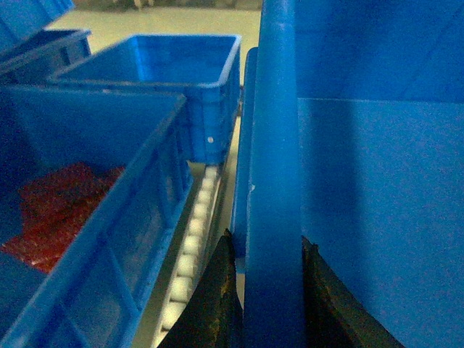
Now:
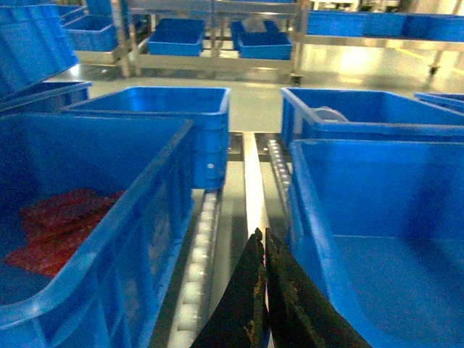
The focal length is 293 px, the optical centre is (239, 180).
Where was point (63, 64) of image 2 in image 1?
[54, 11]
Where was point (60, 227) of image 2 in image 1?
[53, 215]
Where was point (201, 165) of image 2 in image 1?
[200, 139]
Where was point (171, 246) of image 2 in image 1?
[161, 237]
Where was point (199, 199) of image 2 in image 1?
[199, 174]
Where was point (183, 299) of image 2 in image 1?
[170, 296]
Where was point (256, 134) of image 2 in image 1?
hidden
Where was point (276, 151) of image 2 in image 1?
hidden
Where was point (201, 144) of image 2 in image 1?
[200, 118]
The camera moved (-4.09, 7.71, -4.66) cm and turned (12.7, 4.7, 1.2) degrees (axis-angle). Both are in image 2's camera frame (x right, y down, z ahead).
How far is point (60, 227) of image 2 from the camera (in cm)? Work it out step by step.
Match in image 1: (53, 215)
Lens distortion: small
With the camera's turn undone = (53, 215) rotated by (-12.7, -4.7, -1.2) degrees = (7, 293)
Shift in y = 293 - 227 = 66 px
Pixels from centre = 293 - 180 = 113 px
Depth = (focal length × move down - pixels from centre × move ahead) / shift = (293 × 7.71 - 113 × (-4.66)) / 66 = (2259.03 - (-526.58)) / 66 = 2785.61 / 66 = 42.2 cm
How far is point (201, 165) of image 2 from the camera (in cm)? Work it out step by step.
Match in image 1: (200, 139)
Lens distortion: small
With the camera's turn undone = (200, 139) rotated by (-12.7, -4.7, -1.2) degrees = (175, 205)
Shift in y = 205 - 165 = 40 px
Pixels from centre = 205 - 180 = 25 px
Depth = (focal length × move down - pixels from centre × move ahead) / shift = (293 × 7.71 - 25 × (-4.66)) / 40 = (2259.03 - (-116.5)) / 40 = 2375.53 / 40 = 59.4 cm
